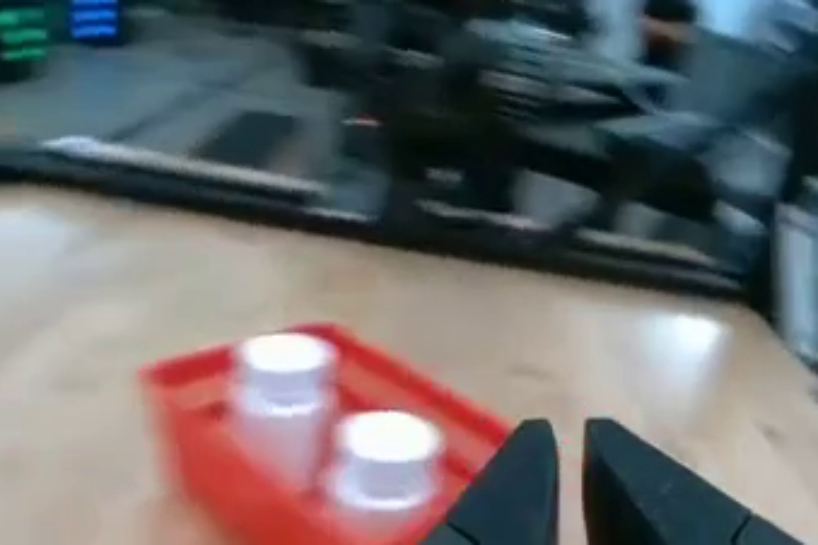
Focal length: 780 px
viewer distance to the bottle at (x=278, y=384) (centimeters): 35
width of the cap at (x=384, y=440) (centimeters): 4
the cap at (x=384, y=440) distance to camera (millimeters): 314
